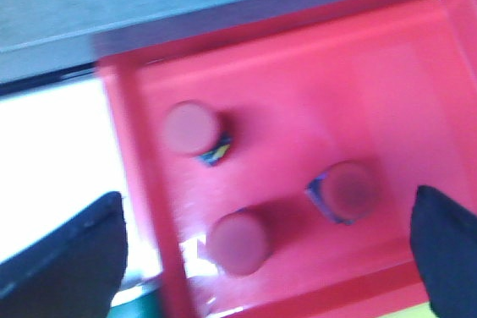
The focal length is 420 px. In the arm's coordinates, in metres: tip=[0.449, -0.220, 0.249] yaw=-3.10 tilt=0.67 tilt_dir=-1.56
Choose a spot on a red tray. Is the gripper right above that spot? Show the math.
Red tray: pixel (407, 86)
Spot straight below the gripper: (272, 235)
Gap right in the image ≈ 0.120 m
Gap up in the image ≈ 0.121 m
Image right, in the arm's axes = (cos(yaw), sin(yaw)) = (cos(-3.10), sin(-3.10)) = (-0.999, -0.042)
Image up, in the arm's axes = (-sin(yaw), cos(yaw)) = (0.042, -0.999)
Move = gap right × image right + gap up × image up = 0.120 × (-0.999, -0.042) + 0.121 × (0.042, -0.999) = (-0.115, -0.126) m
Goal = tip + move = (0.449, -0.220) + (-0.115, -0.126) = (0.334, -0.346) m
Distance to move = √((-0.115)² + (-0.126)²) = 0.171 m
Lined up (within 0.02 m)? 0.171 ≥ 0.02, so no
